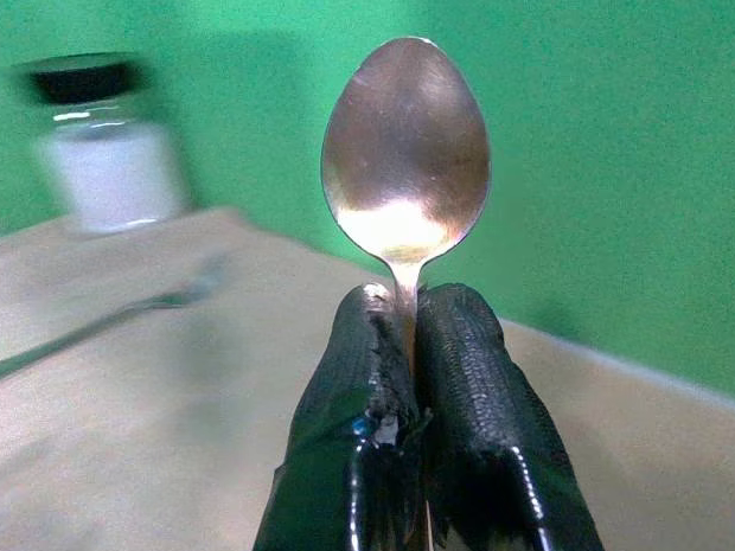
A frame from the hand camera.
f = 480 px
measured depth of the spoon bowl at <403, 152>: 11 centimetres
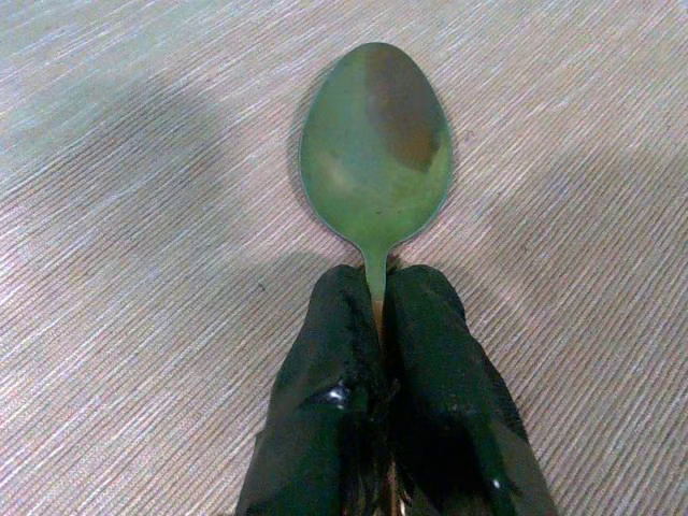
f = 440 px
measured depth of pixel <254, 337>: 10 centimetres
